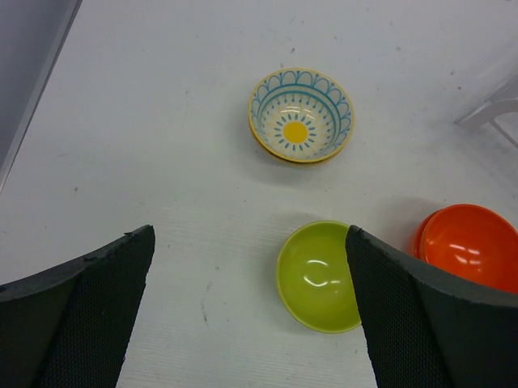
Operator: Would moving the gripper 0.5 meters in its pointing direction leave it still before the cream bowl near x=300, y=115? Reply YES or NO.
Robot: NO.
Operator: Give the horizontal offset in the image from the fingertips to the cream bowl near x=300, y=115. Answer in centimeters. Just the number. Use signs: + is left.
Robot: -5.7
